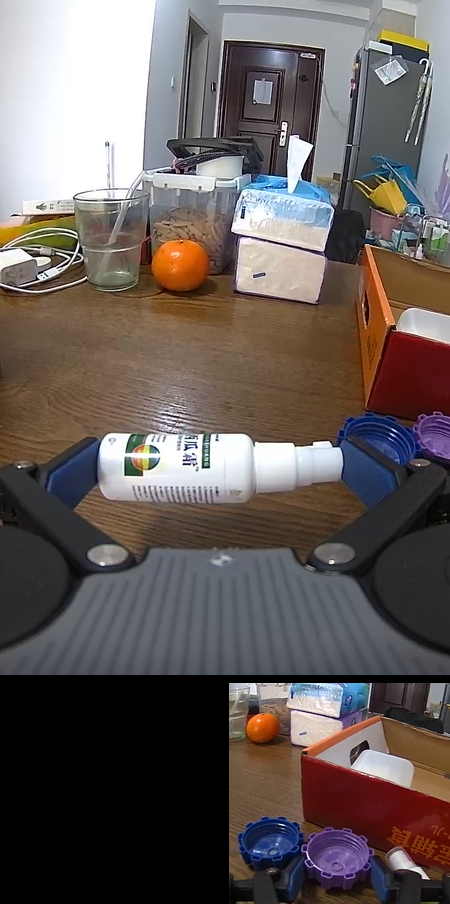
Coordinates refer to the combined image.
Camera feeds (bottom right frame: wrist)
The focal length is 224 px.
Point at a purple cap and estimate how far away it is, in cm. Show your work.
Location: (337, 861)
Opposite edges: (337, 887), (338, 829)
Size in pixels = sqrt((338 - 337)**2 + (887 - 829)**2) = 58 px
Actual size ~ 4.1 cm
Depth = focal length * actual size / size in pixels = 224 * 4.1 / 58 = 15.8 cm
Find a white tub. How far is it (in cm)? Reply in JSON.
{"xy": [382, 768], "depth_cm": 20.9}
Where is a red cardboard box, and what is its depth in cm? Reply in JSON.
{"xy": [442, 831], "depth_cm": 15.5}
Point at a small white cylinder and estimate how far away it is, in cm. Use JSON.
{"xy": [402, 861], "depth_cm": 15.8}
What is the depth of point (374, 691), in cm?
418.7
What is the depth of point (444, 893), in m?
0.08
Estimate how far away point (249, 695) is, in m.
0.42
